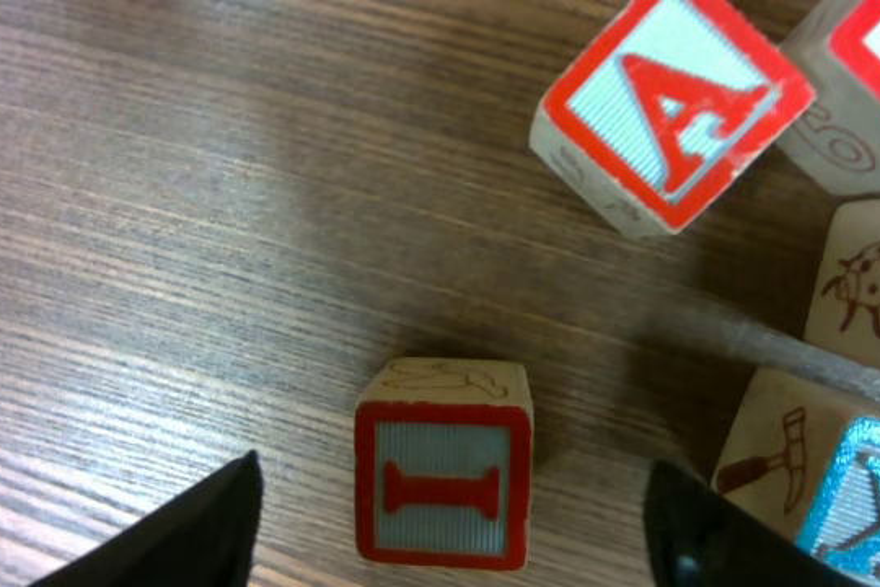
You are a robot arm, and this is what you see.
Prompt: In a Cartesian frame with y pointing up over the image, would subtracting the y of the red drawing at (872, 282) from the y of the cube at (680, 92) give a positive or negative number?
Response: positive

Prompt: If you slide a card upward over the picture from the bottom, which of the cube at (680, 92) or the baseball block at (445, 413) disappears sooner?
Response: the baseball block

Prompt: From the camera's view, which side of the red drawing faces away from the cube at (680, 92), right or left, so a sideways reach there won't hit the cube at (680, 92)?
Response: right

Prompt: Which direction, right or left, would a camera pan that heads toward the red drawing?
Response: right

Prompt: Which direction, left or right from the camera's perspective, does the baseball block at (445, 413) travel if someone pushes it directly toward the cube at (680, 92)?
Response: right

